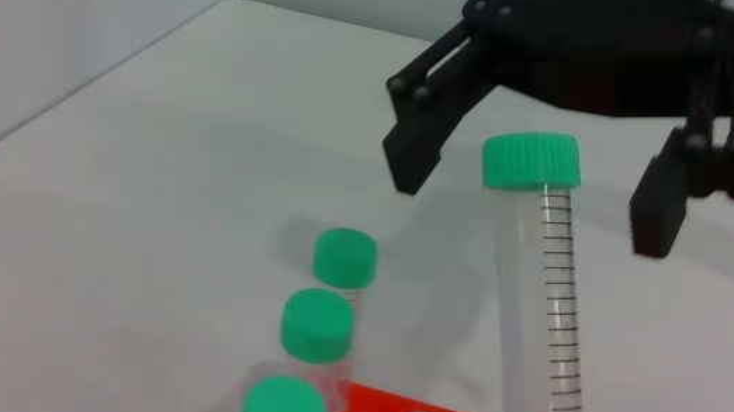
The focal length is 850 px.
From the image, the width of the green cap seen at (318,318) is estimated at 2 cm.
